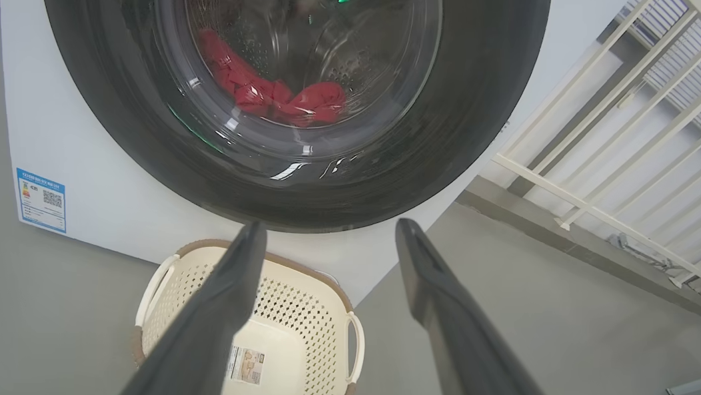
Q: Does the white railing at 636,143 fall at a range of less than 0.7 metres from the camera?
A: no
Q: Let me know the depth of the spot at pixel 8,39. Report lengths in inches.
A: 12.7 inches
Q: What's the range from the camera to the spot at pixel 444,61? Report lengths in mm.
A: 381 millimetres
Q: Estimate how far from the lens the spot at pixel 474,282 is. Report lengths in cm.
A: 110.3 centimetres
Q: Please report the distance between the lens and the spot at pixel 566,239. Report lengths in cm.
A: 154.7 centimetres
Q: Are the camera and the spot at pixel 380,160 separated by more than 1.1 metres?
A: no
